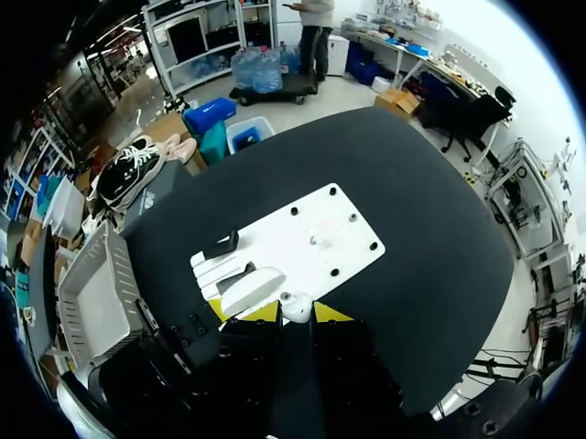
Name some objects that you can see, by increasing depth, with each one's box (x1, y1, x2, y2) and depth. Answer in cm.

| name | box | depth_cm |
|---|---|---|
| white mounting plate | [190, 184, 385, 317] | 30.8 |
| gray shoe box | [125, 160, 191, 227] | 54.4 |
| pink shoe | [167, 138, 197, 165] | 67.5 |
| pink shoe | [164, 134, 180, 149] | 71.4 |
| cardboard box | [143, 112, 207, 170] | 82.3 |
| large water bottle | [253, 48, 282, 94] | 135.3 |
| cardboard box | [374, 89, 420, 120] | 143.3 |

